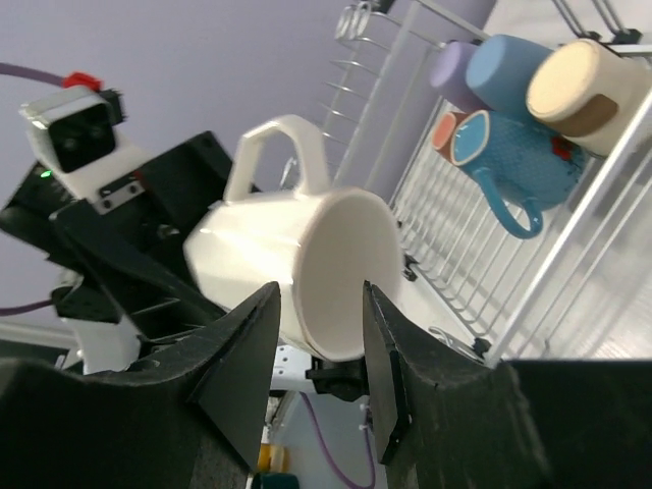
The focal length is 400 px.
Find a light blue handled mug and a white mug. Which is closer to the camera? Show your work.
Light blue handled mug: at (520, 162), depth: about 35.7 cm
White mug: at (302, 254), depth: about 16.3 cm
Depths: 16.3 < 35.7
Closer: white mug
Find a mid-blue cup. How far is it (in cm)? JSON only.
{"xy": [501, 68], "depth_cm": 36.0}
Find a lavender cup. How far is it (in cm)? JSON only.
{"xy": [446, 75], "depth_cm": 43.4}
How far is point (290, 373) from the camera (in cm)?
54.4
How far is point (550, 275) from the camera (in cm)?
32.8
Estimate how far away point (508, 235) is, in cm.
49.5
